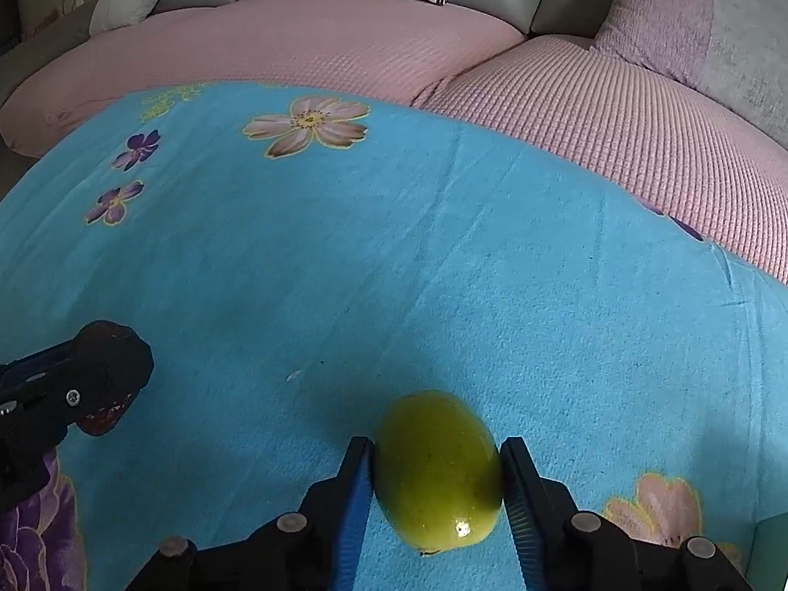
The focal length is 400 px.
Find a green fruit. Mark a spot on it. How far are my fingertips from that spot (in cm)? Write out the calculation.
Where the fingertips would meet: pixel (436, 456), depth ≈ 12.9 cm
Green fruit: pixel (436, 463), depth ≈ 10.0 cm
Ahead = object depth - fingertip depth = 10.0 - 12.9 = -2.9 cm
Right of the fingertips ≈ 0.0 cm
Down from the fingertips ≈ -0.6 cm
Distance = sqrt(ahead^2 + right^2 + down^2) = sqrt((-2.9)^2 + 0.0^2 + (-0.6)^2) = 3.0 cm
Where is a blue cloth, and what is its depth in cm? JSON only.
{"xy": [307, 289], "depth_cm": 15.9}
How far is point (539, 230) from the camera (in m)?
0.189
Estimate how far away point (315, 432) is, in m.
0.131
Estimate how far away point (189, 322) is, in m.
0.146
